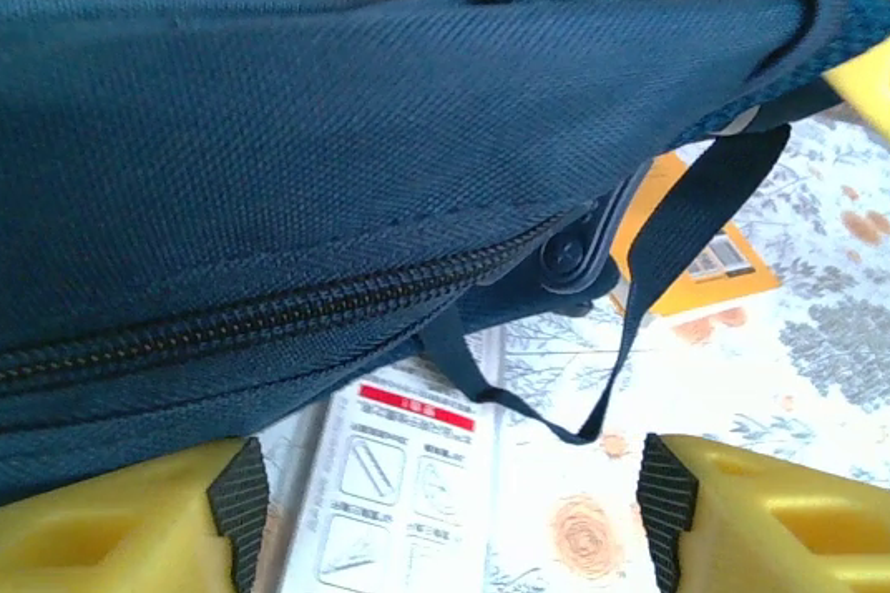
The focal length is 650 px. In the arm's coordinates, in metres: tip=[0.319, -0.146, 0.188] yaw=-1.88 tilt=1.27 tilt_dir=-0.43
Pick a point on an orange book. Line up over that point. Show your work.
Orange book: at (748, 276)
Where the gripper would land: below the picture
Gap right in the picture ≈ 0.283 m
Gap up in the picture ≈ 0.250 m
Picture right, in the arm's axes = (cos(yaw), sin(yaw)) = (cos(-1.88), sin(-1.88)) = (-0.304, -0.953)
Picture up, in the arm's axes = (-sin(yaw), cos(yaw)) = (0.953, -0.304)
Move = gap right × picture right + gap up × picture up = 0.283 × (-0.304, -0.953) + 0.250 × (0.953, -0.304) = (0.152, -0.346) m
Target = tip + move = (0.319, -0.146) + (0.152, -0.346) = (0.471, -0.492) m
Length of the move = √(0.152² + (-0.346)²) = 0.378 m
Lined up to begin with (within 0.02 m)? 0.378 ≥ 0.02, so no
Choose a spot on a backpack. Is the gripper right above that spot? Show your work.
Backpack: at (236, 163)
Where the gripper would land: below the picture
Gap right in the picture ≈ -0.038 m
Gap up in the picture ≈ 0.007 m
Picture right, in the arm's axes = (cos(yaw), sin(yaw)) = (cos(-1.88), sin(-1.88)) = (-0.304, -0.953)
Picture up, in the arm's axes = (-sin(yaw), cos(yaw)) = (0.953, -0.304)
Move = gap right × picture right + gap up × picture up = -0.038 × (-0.304, -0.953) + 0.007 × (0.953, -0.304) = (0.018, 0.034) m
Target = tip + move = (0.319, -0.146) + (0.018, 0.034) = (0.337, -0.112) m
Length of the move = √(0.018² + 0.034²) = 0.038 m
Lined up (within 0.02 m)? 0.038 ≥ 0.02, so no
